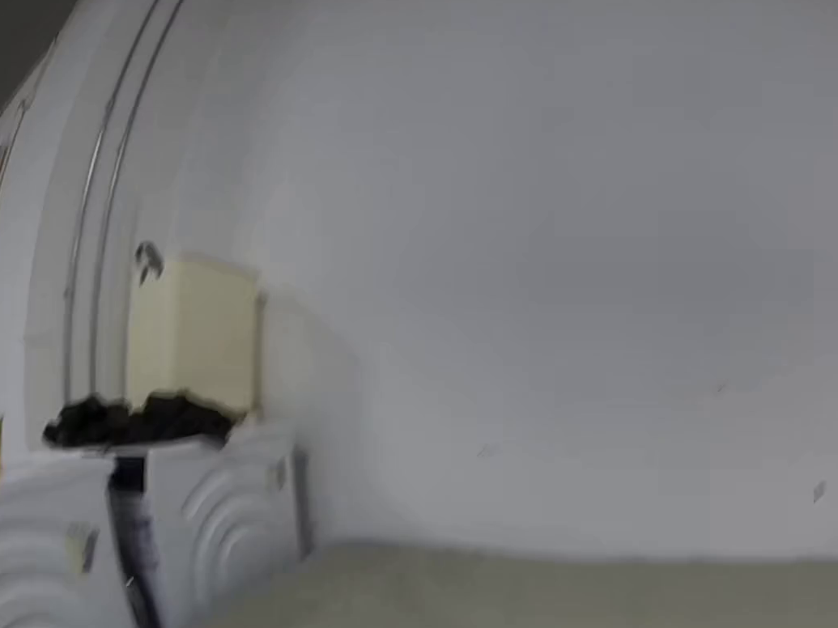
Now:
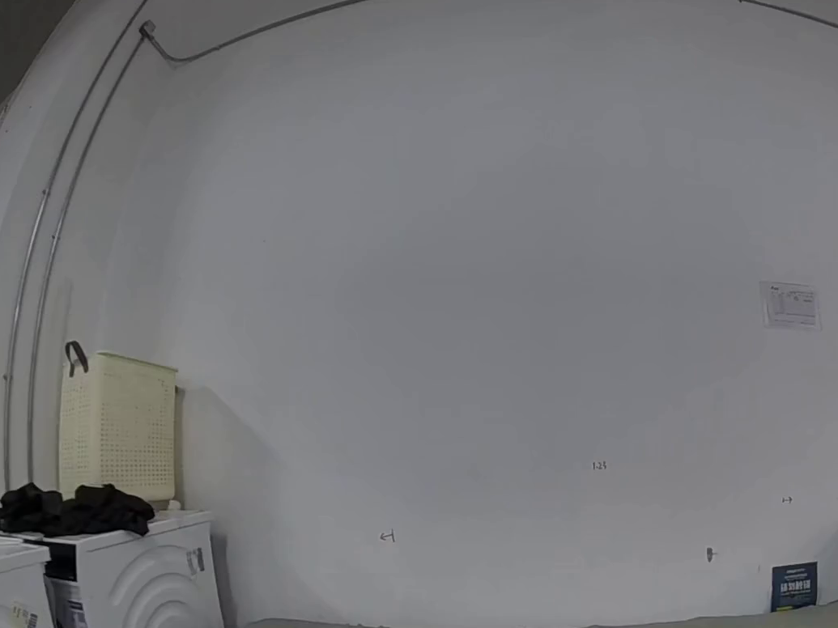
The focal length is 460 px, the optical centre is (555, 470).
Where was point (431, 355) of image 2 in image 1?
[544, 264]
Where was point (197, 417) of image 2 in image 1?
[277, 327]
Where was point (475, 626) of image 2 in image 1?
[575, 552]
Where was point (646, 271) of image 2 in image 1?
[768, 196]
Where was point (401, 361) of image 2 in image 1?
[511, 269]
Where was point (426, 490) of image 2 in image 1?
[532, 404]
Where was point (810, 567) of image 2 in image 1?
out of view
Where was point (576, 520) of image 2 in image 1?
[689, 445]
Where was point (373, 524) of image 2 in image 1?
[472, 439]
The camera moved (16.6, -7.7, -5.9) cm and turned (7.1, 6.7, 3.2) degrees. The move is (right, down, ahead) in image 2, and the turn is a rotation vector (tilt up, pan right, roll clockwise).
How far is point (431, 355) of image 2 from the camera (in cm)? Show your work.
In image 1: (544, 264)
Lens distortion: too large to triangulate
Estimated depth ≈ 133.3 cm
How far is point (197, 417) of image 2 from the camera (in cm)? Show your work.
In image 1: (277, 327)
Lens distortion: too large to triangulate
Estimated depth ≈ 132.2 cm
